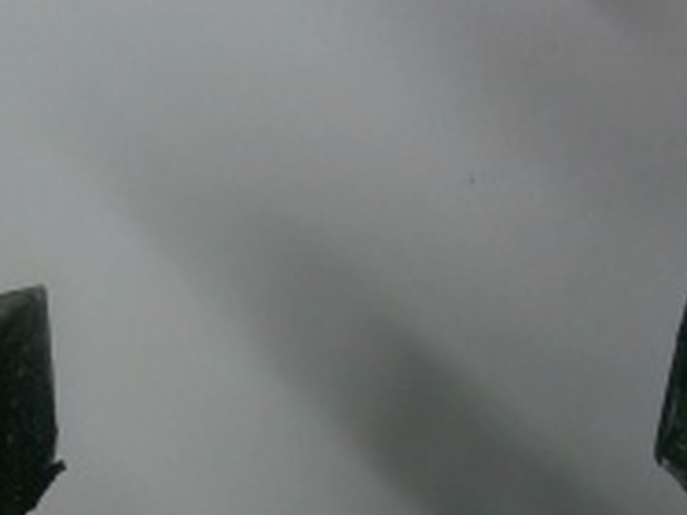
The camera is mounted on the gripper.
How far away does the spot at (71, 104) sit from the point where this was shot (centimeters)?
approximately 17.1 cm
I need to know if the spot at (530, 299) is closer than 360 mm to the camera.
yes
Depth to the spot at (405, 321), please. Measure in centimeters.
approximately 15.9 cm
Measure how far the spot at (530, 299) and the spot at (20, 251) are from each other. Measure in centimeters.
approximately 10.7 cm
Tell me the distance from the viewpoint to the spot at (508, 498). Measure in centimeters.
approximately 15.4 cm
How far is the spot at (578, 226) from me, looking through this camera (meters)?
approximately 0.157 m
